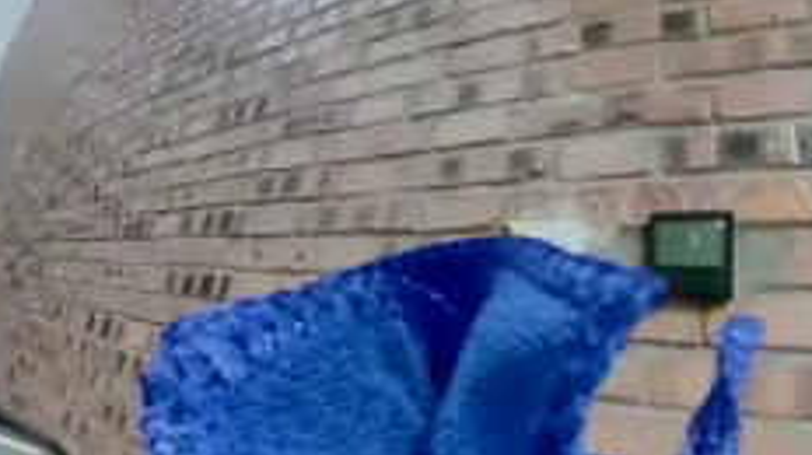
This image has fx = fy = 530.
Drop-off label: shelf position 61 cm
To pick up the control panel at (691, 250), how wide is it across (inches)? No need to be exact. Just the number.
4
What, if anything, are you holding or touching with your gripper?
Possibly the blue fabric, but no gripper is visible.
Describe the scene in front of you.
A blue, textured fabric item fills the lower part of the view, with a narrow blue strip to its right. Behind it is a brick wall seen at a tilt, with a small dark square box and a whitish patch on it.
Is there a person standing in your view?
No, there is no person in view.
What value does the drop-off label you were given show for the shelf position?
61 cm
